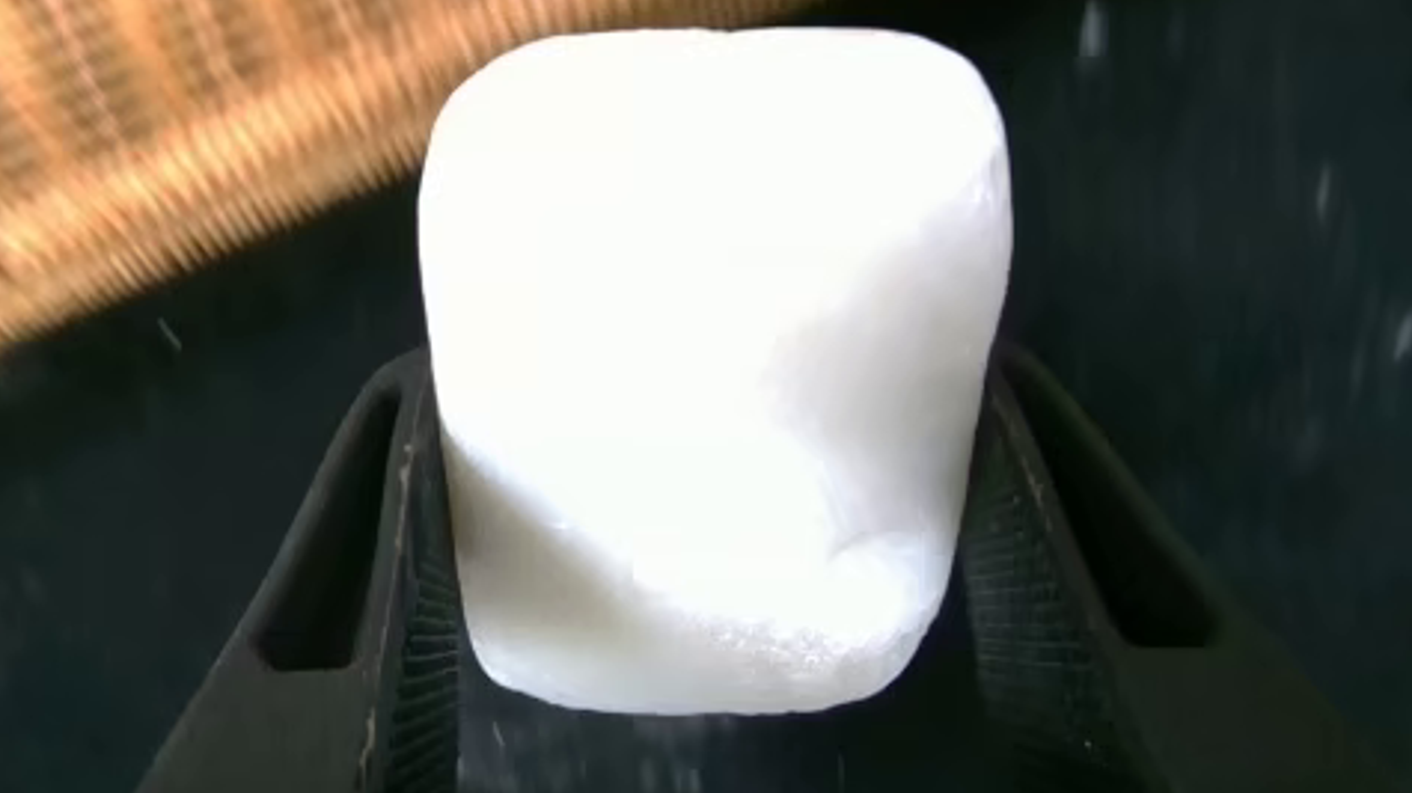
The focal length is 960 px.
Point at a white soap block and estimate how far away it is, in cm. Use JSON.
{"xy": [714, 197], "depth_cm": 8.8}
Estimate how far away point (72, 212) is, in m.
0.136
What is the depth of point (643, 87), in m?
0.089
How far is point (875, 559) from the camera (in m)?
0.104
